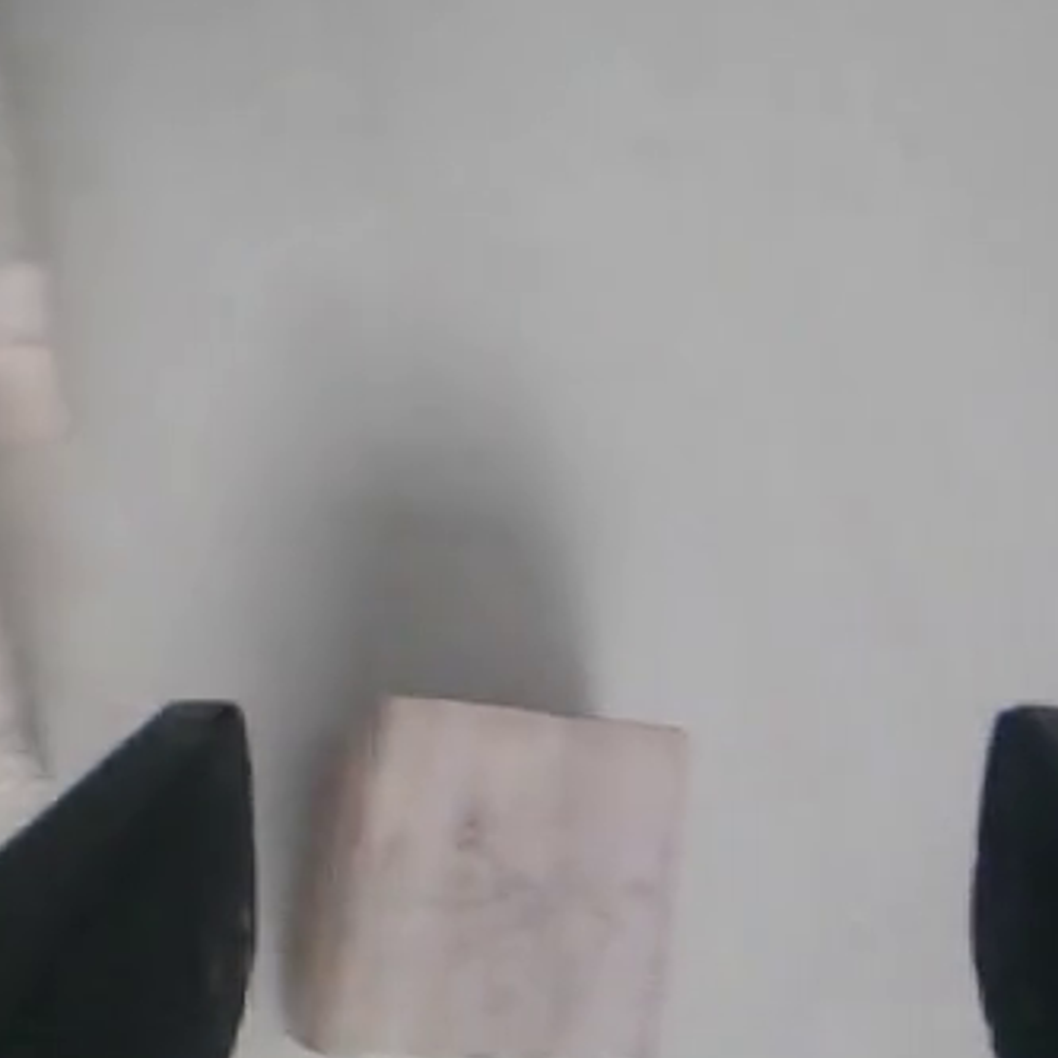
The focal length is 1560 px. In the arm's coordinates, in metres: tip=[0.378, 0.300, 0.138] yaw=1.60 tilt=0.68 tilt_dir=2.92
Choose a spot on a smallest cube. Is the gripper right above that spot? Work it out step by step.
Smallest cube: pixel (500, 843)
Where the gripper would land: (451, 842)
Error right in the picture: about 0.008 m
Error up in the picture: about 0.000 m
Picture right, in the arm's axes = (cos(yaw), sin(yaw)) = (cos(1.60), sin(1.60)) = (-0.029, 1.000)
Picture up, in the arm's axes = (-sin(yaw), cos(yaw)) = (-1.000, -0.029)
Move = error right * picture right + error up * picture up = 0.008 * (-0.029, 1.000) + 0.000 * (-1.000, -0.029) = (0.000, 0.008) m
New position = tip + move = (0.378, 0.300) + (0.000, 0.008) = (0.378, 0.308) m
Distance to move = sqrt(0.000^2 + 0.008^2) = 0.008 m
Lined up (within 0.02 m)? 0.008 < 0.02, so yes
